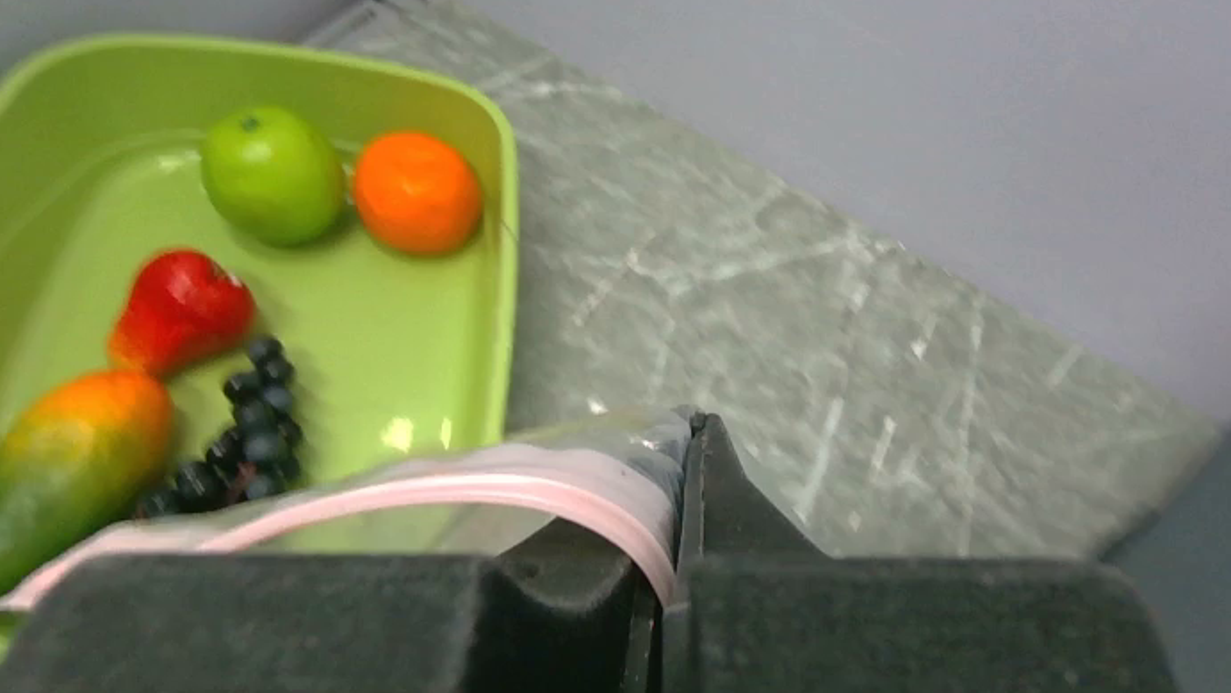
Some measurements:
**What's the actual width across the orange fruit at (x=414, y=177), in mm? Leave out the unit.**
76

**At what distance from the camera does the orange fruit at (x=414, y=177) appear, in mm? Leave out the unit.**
485

